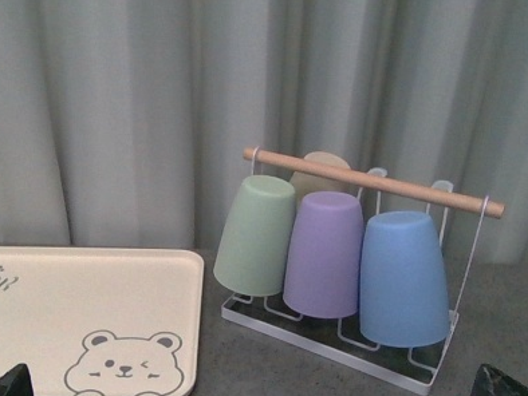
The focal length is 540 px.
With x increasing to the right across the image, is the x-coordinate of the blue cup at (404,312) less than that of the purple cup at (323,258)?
No.

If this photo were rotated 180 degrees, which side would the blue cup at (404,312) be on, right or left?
Left.

